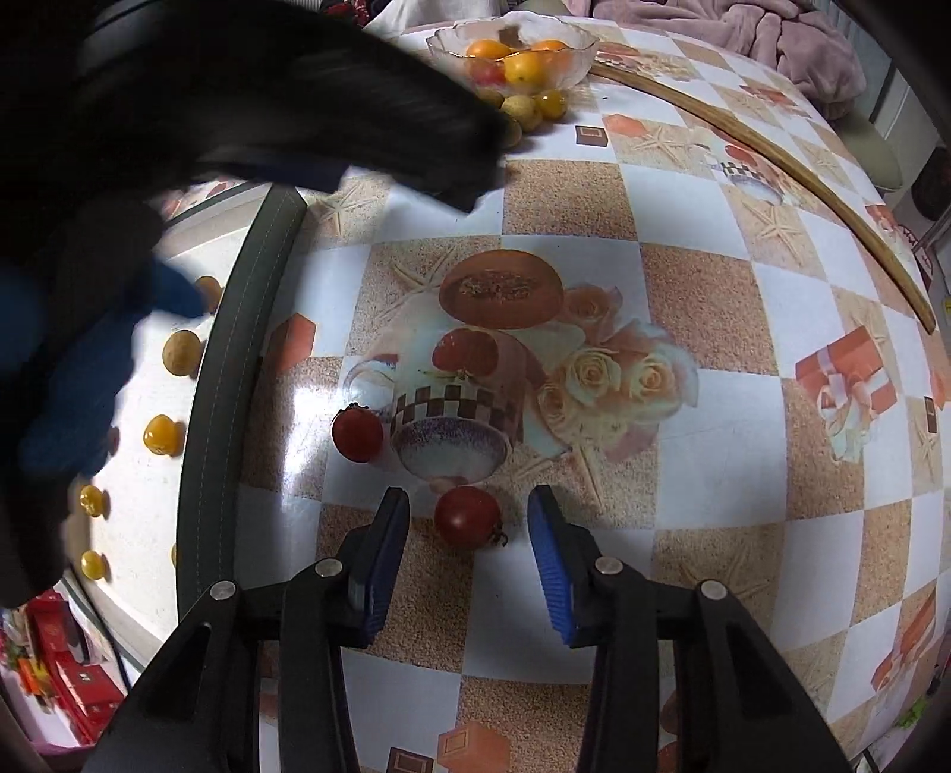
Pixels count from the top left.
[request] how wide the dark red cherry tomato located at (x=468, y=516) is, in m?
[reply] 0.022 m
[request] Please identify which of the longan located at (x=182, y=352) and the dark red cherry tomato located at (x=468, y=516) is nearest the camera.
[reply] the dark red cherry tomato
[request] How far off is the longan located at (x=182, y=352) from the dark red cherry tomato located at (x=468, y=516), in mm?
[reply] 169 mm
